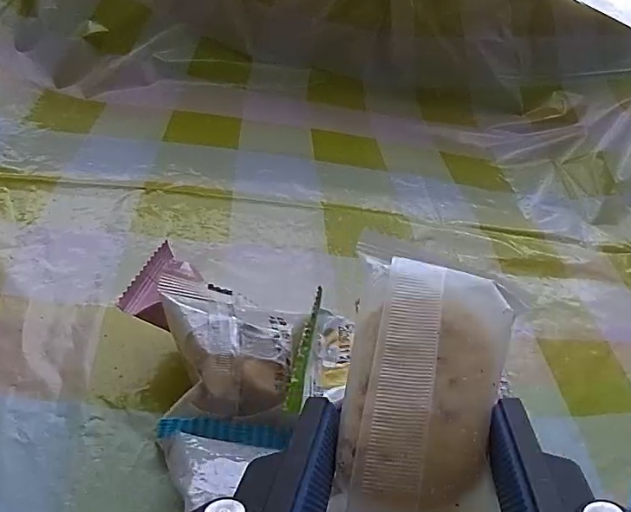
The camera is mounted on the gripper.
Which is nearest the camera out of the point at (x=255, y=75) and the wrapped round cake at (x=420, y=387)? wrapped round cake at (x=420, y=387)
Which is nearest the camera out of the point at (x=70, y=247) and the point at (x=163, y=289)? point at (x=163, y=289)
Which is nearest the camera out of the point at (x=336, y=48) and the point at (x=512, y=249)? point at (x=512, y=249)
